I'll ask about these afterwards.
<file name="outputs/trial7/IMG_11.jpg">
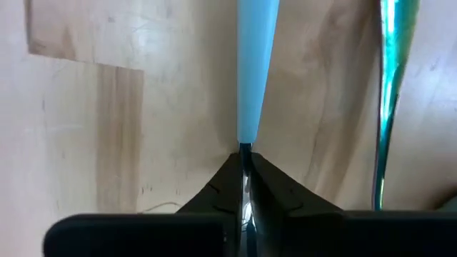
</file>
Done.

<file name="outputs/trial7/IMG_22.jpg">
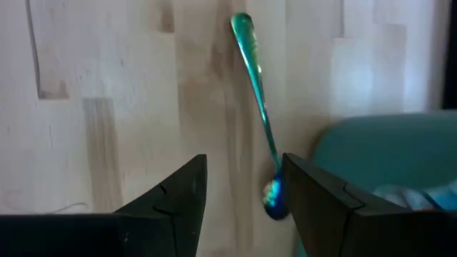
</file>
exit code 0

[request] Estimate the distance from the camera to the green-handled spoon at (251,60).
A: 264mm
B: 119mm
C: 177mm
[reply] C
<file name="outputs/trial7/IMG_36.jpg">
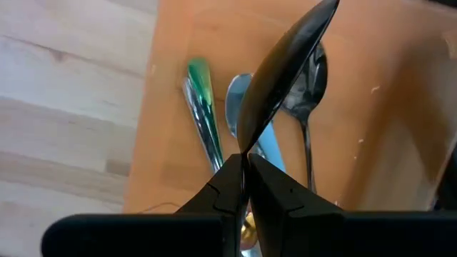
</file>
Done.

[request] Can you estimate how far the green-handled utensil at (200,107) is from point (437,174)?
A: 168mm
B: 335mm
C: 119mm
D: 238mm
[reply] A
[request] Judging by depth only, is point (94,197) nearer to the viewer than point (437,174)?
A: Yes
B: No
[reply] B
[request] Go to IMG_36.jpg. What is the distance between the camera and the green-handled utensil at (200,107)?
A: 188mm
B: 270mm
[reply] A
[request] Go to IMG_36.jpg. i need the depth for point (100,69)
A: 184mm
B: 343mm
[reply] A
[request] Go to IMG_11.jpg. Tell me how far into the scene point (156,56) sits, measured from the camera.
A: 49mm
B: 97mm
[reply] B
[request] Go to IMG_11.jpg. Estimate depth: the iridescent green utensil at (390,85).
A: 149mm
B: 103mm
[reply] B
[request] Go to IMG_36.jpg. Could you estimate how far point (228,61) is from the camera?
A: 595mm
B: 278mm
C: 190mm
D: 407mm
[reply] C
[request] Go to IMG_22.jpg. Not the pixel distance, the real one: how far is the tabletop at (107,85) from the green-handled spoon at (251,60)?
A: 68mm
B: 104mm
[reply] B
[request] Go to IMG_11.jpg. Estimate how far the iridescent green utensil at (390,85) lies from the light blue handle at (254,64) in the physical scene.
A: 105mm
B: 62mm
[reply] B
